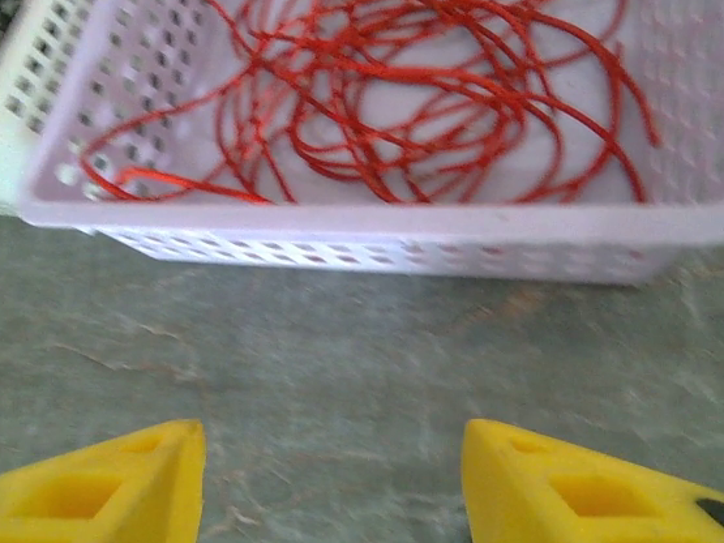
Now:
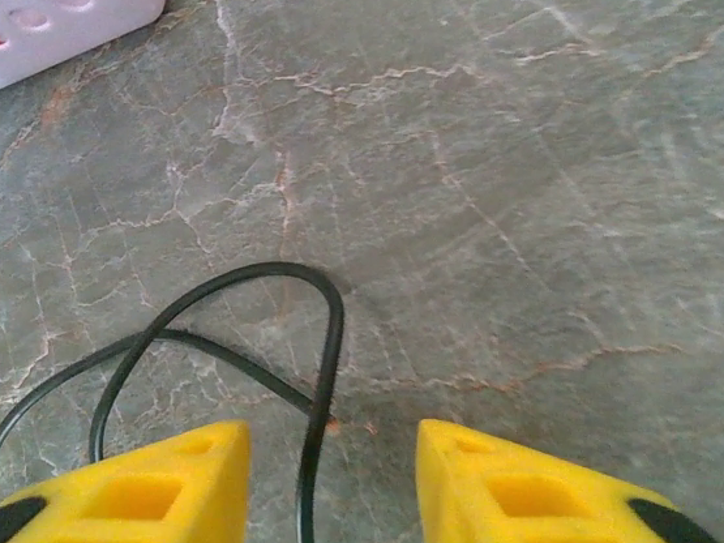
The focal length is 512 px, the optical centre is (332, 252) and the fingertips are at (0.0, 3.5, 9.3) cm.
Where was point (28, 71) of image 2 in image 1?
[503, 274]
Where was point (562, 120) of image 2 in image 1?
out of view
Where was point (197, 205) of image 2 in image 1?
[655, 430]
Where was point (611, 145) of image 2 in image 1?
out of view
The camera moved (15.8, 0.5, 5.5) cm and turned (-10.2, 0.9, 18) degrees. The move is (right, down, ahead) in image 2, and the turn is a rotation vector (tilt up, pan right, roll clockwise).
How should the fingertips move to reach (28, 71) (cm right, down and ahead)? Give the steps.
Same point in image 1: (503, 274)
Lens distortion: small
With the camera's turn undone = (503, 274) rotated by (10.2, -0.9, -18) degrees = (481, 130)
Shift in x = 481 − 28 = 453 px
Pixels from centre = 481 − 332 = 149 px
Depth = (focal length × move right − pixels from centre × move ahead) / shift = (512 × 15.8 − 149 × 5.5) / 453 = (8089.6 − 819.5) / 453 = 7270.1 / 453 = 16.0 cm
Right of the camera ≈ -9.7 cm
Down from the camera ≈ -5.8 cm
From the fingertips = (right, down, depth) − fingertips = (-9.7, -5.8, 16.0) − (0.0, 3.5, 9.3) = (-9.7, -9.3, 6.7) cm
Between the fingers? no
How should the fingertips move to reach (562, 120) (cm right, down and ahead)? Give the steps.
Same point in image 1: out of view, so can't triangulate
Depth by eye ≈ 10.5 cm
Right of the camera = (x − centre x) × depth / focal length = (562 − 332) × 10.5 / 512 = 4.7 cm
Down from the camera = (y − centre y) × depth / focal length = (120 − 252) × 10.5 / 512 = -2.7 cm
From the fingertips = (right, down, depth) − fingertips = (4.7, -2.7, 10.5) − (0.0, 3.5, 9.3) = (4.7, -6.2, 1.2) cm
Between the fingers? no
